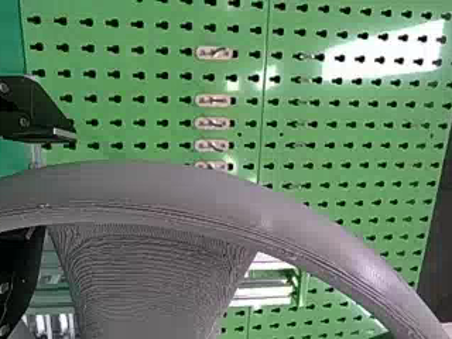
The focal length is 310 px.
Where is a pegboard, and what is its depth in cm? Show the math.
Position in the image: (339, 78)
Edge pixels: (78, 143), (447, 143)
Span in the image = 447 - 78 = 369 px
True span: about 89.8 cm
Distance from the camera = focal length * true span / span in the image = 310 * 89.8 / 369 = 75.4 cm
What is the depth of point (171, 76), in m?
0.649
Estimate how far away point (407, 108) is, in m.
0.737
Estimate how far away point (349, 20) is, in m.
0.675
